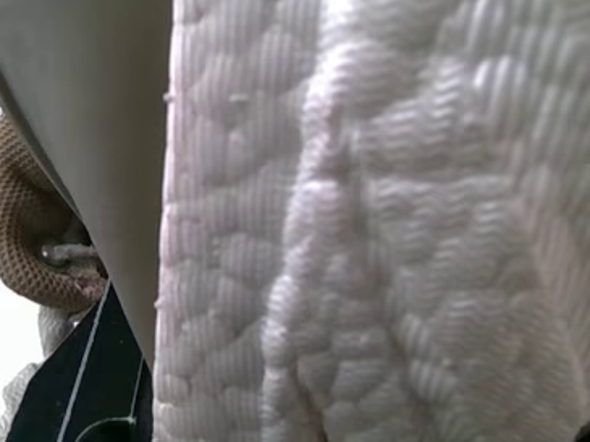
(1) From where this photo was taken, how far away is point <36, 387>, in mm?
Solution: Approximately 69mm
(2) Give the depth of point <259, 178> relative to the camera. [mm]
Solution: Approximately 70mm
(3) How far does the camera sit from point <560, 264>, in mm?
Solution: Approximately 70mm
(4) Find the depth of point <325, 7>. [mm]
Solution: Approximately 66mm
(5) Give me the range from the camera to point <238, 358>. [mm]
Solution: Approximately 61mm
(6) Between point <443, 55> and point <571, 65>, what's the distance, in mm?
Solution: Approximately 12mm
